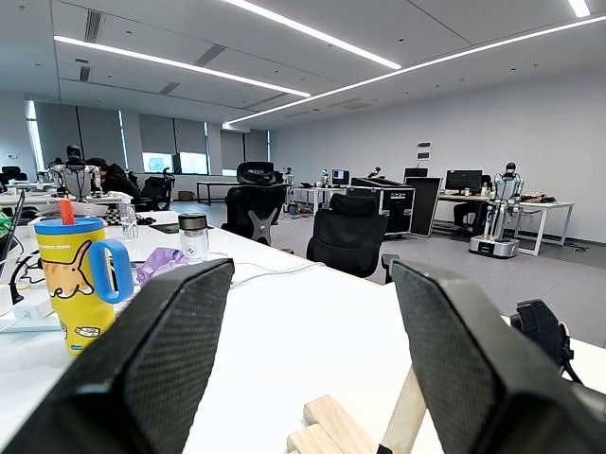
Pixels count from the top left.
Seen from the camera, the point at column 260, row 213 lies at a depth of 73 inches.
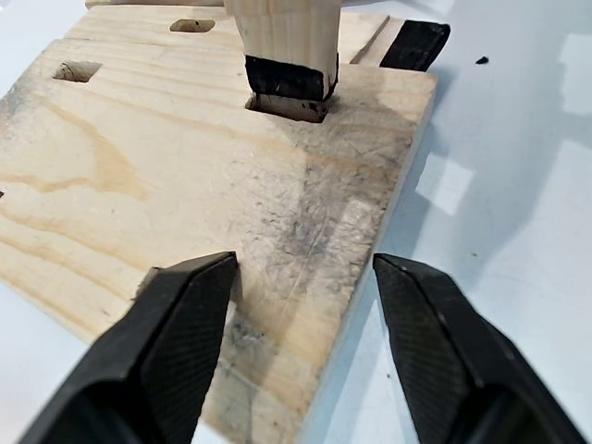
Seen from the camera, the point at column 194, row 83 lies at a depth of 6 inches.
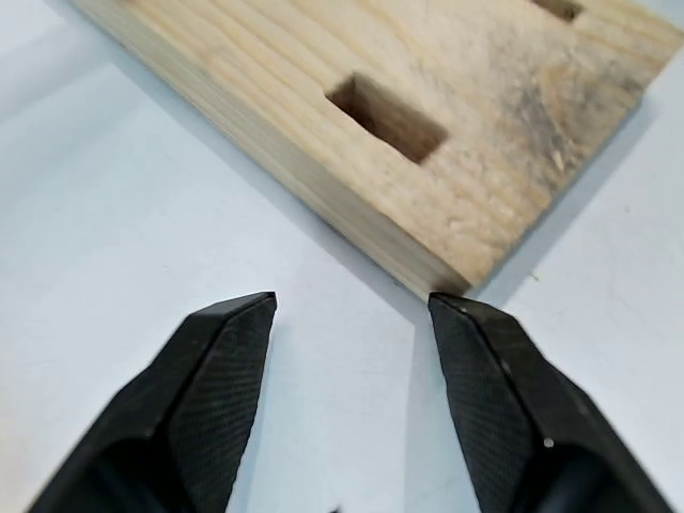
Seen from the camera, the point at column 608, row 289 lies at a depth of 4 inches.
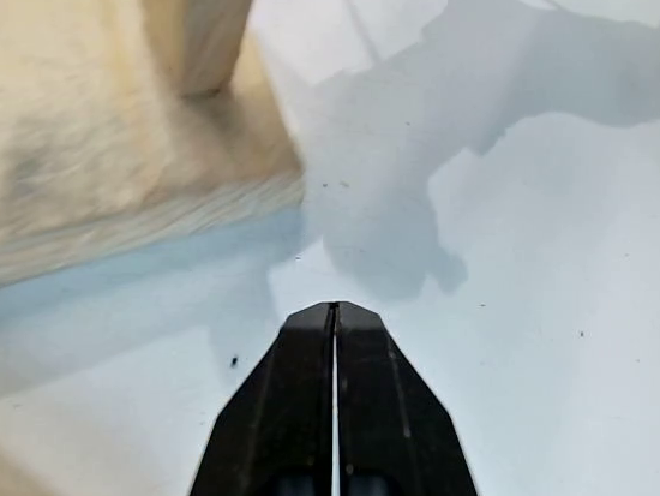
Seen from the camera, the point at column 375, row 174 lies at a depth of 6 inches.
